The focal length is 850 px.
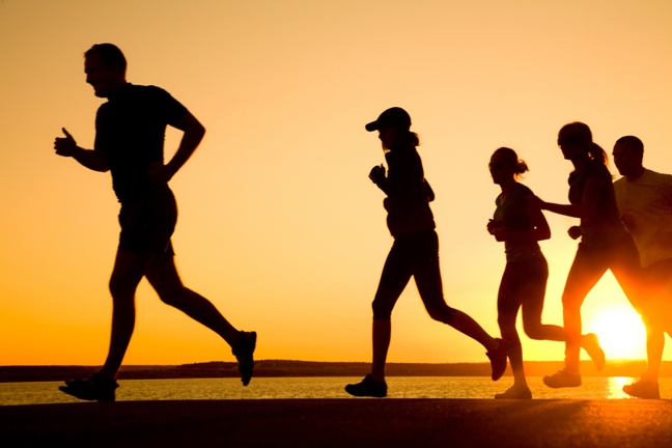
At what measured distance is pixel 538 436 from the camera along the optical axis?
3.88 m

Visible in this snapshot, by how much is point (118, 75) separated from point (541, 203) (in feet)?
11.4

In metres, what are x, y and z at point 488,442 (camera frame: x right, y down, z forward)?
(0.66, 0.95, 3.67)

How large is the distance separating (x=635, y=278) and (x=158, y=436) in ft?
15.6

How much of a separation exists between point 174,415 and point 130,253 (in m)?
1.44

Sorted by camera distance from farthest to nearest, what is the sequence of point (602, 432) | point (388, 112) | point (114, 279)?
point (388, 112) > point (114, 279) > point (602, 432)

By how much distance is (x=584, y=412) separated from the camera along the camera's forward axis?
4875 mm

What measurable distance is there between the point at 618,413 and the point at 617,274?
2.67 metres

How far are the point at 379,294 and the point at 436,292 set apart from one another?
1.55 feet

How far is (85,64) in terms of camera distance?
599 centimetres

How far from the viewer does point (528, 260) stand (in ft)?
24.4

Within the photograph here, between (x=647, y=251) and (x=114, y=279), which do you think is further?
(x=647, y=251)

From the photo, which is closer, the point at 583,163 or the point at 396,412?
the point at 396,412

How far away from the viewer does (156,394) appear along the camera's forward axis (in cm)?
7081

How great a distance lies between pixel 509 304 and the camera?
7535 mm

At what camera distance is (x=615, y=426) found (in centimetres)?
418

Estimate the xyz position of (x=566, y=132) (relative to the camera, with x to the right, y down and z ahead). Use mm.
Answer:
(2030, -808, 7445)

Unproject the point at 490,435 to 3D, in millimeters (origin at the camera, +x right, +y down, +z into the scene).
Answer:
(707, 969, 3885)

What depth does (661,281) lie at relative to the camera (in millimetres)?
7551

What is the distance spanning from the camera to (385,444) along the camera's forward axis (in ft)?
11.9

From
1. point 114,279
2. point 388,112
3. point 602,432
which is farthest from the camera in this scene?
point 388,112

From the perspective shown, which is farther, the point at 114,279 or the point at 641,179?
the point at 641,179

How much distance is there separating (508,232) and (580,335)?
1117mm
